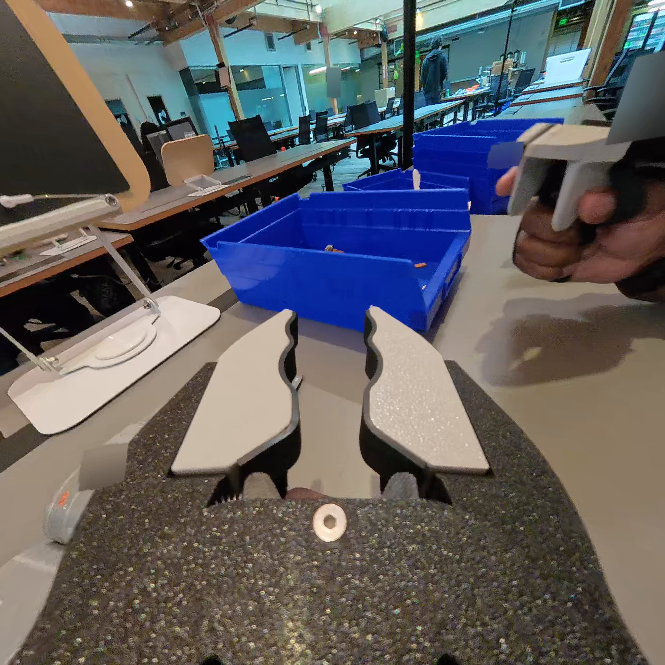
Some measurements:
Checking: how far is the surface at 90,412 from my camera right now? 11.3 inches.
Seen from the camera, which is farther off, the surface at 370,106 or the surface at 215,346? The surface at 370,106.
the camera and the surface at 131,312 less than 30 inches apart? Yes.
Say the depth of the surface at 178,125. 83.8 inches.
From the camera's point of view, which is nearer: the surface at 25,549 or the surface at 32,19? The surface at 25,549.
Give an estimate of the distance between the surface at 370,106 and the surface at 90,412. 209.4 inches.
